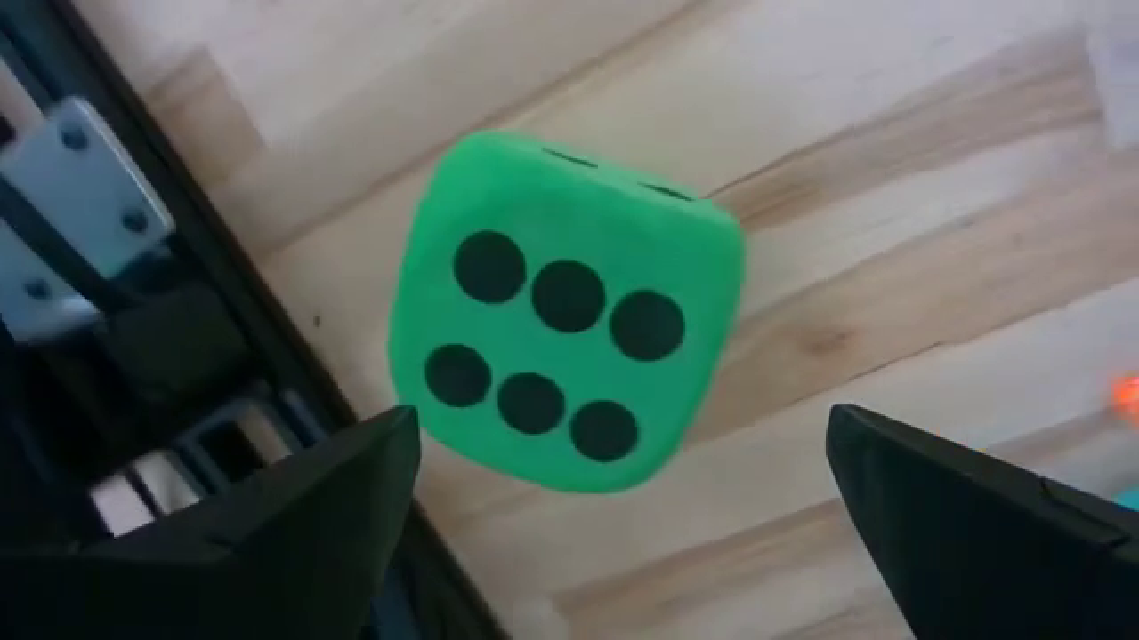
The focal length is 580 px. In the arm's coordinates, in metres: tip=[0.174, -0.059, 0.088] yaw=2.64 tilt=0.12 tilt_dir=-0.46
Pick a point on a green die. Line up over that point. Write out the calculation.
Green die: at (572, 276)
Spot straight below the gripper: (632, 368)
Offset right in the image ~ -0.014 m
Offset up in the image ~ 0.022 m
Image right, in the arm's axes = (cos(yaw), sin(yaw)) = (cos(2.64), sin(2.64)) = (-0.877, 0.481)
Image up, in the arm's axes = (-sin(yaw), cos(yaw)) = (-0.481, -0.877)
Move = offset right * image right + offset up * image up = -0.014 * (-0.877, 0.481) + 0.022 * (-0.481, -0.877) = (0.002, -0.026) m
Target = tip + move = (0.174, -0.059) + (0.002, -0.026) = (0.176, -0.085) m
Length of the move = sqrt(0.002**2 + (-0.026)**2) = 0.026 m
Lined up before moving (within 0.02 m)? 0.026 >= 0.02, so no
